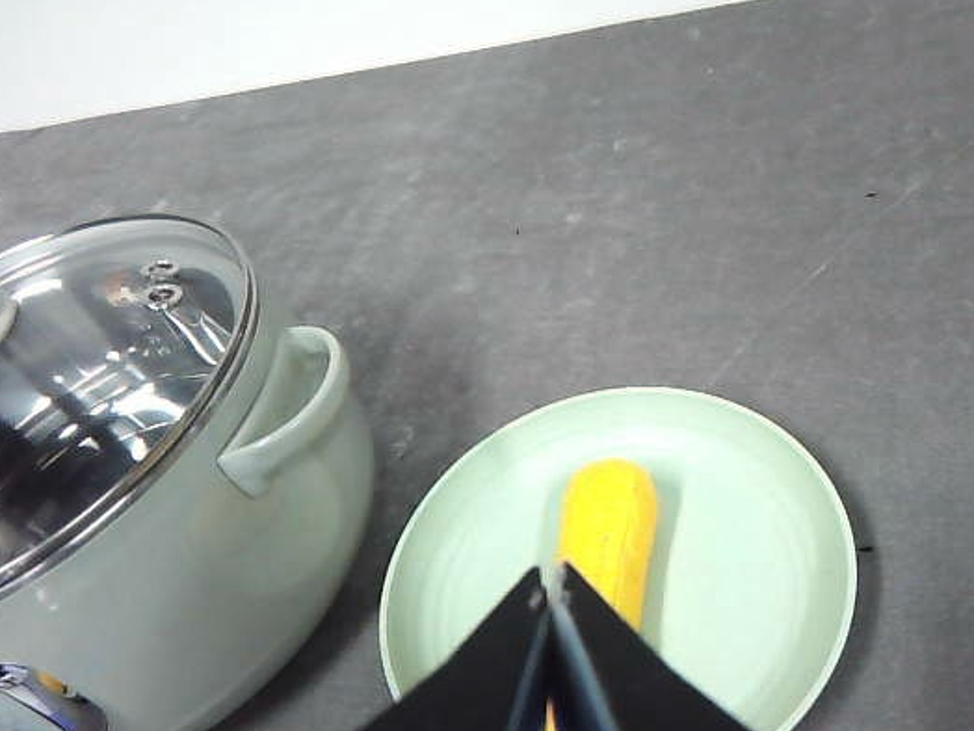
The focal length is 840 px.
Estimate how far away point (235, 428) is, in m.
0.318
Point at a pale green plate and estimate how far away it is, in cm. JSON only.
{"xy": [761, 540], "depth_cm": 35.9}
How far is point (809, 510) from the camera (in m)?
0.351
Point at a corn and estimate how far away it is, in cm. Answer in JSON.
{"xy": [612, 518], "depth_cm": 34.6}
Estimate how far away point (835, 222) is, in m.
0.488
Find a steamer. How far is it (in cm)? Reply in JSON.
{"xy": [222, 558], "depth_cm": 32.1}
